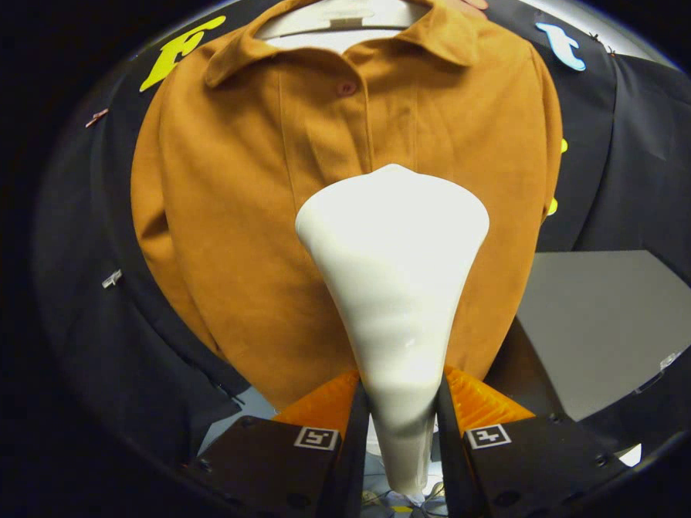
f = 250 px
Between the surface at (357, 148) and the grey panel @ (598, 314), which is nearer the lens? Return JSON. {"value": "surface at (357, 148)"}
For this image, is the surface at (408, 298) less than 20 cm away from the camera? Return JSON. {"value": true}
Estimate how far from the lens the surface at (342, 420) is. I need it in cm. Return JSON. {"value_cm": 8.4}
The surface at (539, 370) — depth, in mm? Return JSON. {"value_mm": 181}
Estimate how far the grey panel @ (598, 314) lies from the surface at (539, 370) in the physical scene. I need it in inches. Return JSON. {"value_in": 5.8}
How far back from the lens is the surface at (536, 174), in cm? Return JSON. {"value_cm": 16.2}
